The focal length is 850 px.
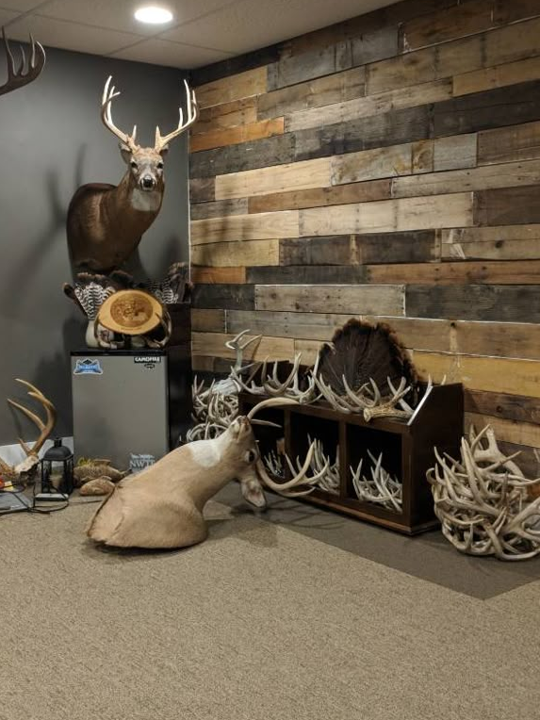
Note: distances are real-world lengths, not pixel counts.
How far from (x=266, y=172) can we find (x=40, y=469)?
2151 mm

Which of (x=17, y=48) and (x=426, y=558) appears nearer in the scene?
(x=426, y=558)

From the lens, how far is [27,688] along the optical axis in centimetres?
249

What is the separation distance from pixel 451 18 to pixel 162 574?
111 inches

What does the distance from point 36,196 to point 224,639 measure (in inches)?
122

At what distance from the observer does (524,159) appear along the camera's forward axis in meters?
3.67

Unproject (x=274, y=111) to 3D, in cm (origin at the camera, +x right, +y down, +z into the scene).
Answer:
(3, -146, 498)

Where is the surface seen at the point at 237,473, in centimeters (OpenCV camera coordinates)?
(-15, 52, 394)

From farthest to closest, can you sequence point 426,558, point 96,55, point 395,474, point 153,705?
point 96,55, point 395,474, point 426,558, point 153,705

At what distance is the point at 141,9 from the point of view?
4.22 m

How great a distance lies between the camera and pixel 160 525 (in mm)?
3584

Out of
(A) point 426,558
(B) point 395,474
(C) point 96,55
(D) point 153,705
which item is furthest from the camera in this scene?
(C) point 96,55

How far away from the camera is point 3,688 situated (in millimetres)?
2486

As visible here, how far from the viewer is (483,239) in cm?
387

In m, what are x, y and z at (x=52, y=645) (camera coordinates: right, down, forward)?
(-0.70, 0.92, 2.76)

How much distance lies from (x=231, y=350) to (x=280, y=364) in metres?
0.64

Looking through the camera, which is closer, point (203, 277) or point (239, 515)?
point (239, 515)

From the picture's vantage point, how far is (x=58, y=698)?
2.43 meters

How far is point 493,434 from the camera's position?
3776 mm

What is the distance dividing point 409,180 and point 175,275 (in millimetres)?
1698

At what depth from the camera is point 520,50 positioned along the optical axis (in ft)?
12.1

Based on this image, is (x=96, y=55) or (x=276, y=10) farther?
(x=96, y=55)

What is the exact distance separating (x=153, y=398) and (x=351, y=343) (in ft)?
3.80
